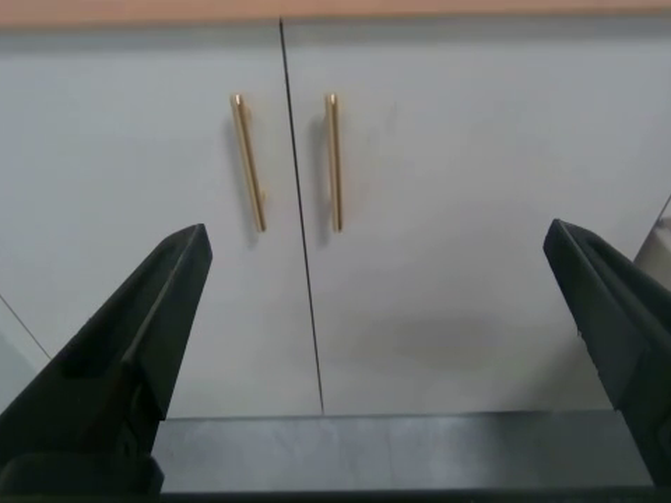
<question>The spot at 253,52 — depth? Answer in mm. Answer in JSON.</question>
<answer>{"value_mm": 368}</answer>
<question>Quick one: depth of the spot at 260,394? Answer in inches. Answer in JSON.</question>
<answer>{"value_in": 28.8}</answer>
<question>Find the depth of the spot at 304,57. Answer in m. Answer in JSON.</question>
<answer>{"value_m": 0.373}</answer>
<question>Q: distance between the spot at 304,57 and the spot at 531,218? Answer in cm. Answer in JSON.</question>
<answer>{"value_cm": 29.3}</answer>
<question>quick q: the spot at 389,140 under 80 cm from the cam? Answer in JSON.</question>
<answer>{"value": true}</answer>
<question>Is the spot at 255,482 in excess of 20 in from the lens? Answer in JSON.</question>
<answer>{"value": true}</answer>
